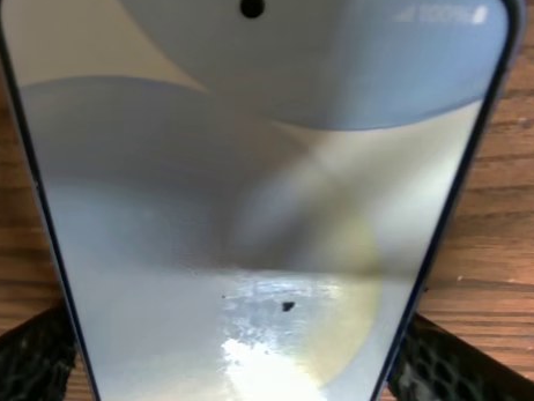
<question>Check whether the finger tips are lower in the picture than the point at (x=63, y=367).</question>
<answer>no</answer>
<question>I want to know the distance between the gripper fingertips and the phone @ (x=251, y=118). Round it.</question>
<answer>2 inches</answer>
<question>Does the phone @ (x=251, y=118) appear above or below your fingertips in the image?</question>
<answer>above</answer>
